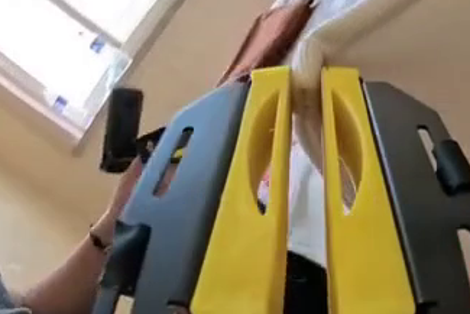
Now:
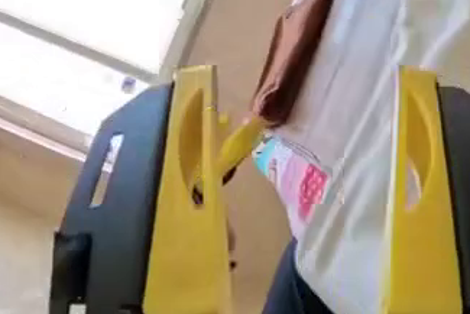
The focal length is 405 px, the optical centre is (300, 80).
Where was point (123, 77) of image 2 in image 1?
[93, 37]
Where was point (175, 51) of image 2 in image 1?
[147, 25]
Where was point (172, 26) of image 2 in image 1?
[149, 2]
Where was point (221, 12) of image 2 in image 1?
[198, 0]
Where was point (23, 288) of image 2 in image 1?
out of view
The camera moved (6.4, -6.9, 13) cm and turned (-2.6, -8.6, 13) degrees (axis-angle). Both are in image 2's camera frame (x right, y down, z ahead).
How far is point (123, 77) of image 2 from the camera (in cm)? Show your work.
In image 1: (93, 37)
Lens distortion: too large to triangulate
Depth ≈ 178.4 cm
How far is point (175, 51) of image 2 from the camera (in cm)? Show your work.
In image 1: (147, 25)
Lens distortion: too large to triangulate
Depth ≈ 178.8 cm
